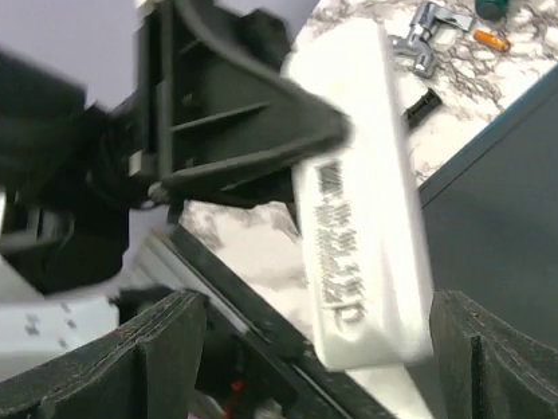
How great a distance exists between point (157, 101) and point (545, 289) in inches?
10.84

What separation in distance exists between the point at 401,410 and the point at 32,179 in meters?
0.320

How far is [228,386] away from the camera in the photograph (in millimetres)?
551

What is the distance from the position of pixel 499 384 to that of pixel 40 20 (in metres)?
0.675

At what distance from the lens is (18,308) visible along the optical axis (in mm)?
449

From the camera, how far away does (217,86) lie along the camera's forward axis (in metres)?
0.233

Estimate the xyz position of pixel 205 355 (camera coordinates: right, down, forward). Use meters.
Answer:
(-0.071, 0.144, 0.526)

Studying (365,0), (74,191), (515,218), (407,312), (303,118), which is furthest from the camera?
(365,0)

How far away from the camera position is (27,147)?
0.917 feet

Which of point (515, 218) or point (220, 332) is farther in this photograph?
point (220, 332)

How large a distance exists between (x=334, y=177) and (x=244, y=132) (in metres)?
0.047

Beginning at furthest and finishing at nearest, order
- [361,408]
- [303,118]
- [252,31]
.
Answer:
[361,408] > [252,31] > [303,118]

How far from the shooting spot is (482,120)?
48.6cm

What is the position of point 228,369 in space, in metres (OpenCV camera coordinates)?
(-0.051, 0.166, 0.546)

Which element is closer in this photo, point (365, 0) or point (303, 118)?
point (303, 118)

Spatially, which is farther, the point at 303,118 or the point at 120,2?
the point at 120,2

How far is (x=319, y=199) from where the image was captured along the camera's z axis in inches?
7.63

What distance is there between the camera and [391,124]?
18.7 cm

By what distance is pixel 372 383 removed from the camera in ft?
1.479

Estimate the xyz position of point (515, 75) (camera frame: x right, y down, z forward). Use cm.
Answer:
(22.3, -12.6, 48.0)

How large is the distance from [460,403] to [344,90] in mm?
122

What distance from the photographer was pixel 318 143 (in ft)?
0.622

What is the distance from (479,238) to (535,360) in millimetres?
325
